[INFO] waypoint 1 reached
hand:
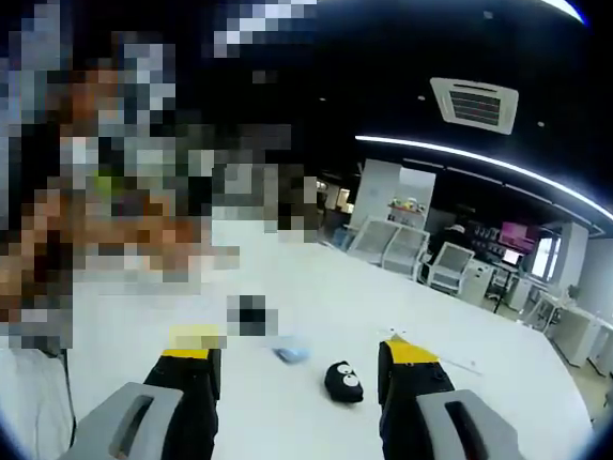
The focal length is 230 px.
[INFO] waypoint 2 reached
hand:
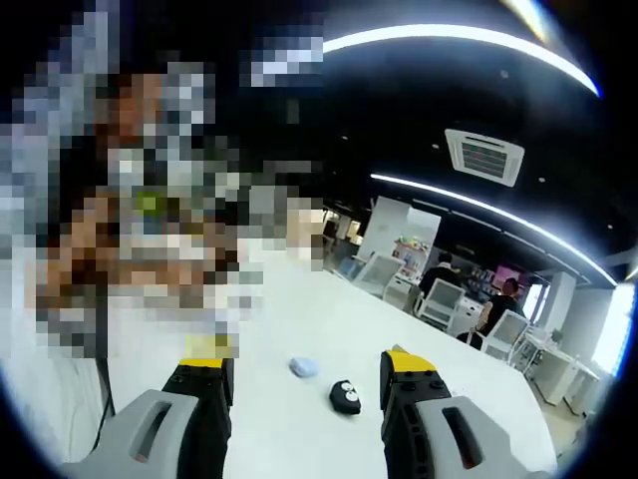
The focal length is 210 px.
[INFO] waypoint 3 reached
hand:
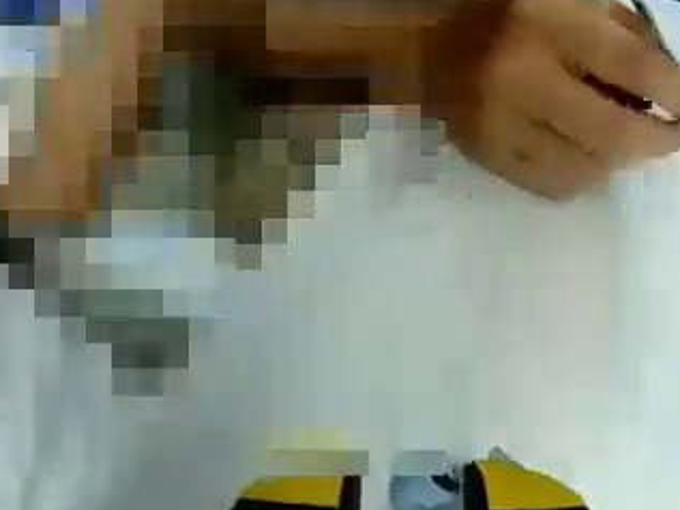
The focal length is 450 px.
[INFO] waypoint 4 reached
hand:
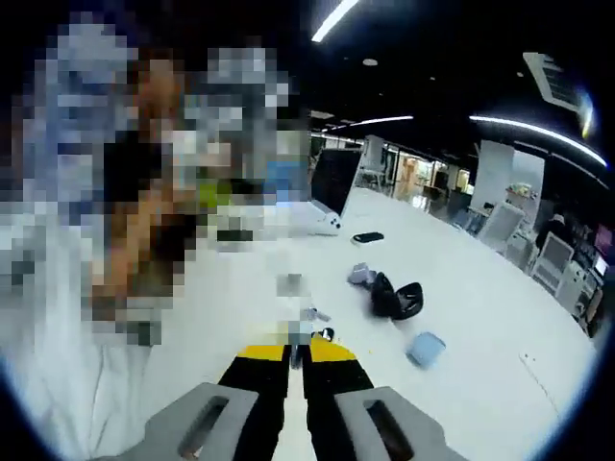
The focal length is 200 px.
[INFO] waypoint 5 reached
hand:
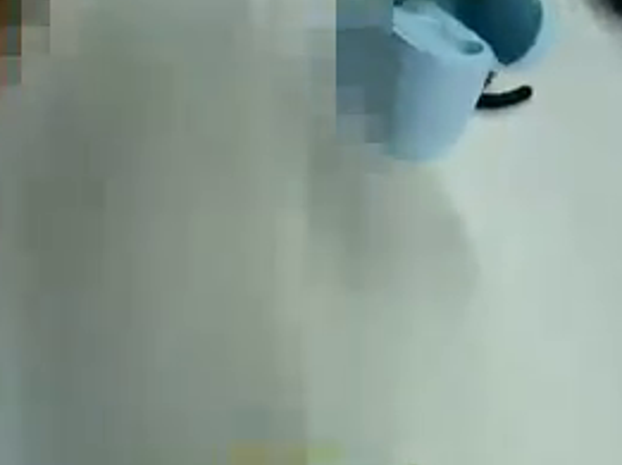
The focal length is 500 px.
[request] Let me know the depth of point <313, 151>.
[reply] 0.19 m
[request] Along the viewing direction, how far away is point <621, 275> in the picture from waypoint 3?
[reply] 0.17 m
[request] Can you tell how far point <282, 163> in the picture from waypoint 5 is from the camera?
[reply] 0.19 m
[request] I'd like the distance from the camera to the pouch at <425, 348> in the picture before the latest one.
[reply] 0.21 m
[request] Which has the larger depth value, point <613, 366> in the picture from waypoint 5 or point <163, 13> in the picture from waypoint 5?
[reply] point <163, 13> in the picture from waypoint 5
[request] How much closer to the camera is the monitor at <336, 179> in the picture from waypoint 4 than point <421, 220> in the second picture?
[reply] 3.00 m
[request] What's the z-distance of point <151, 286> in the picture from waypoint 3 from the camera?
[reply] 0.18 m
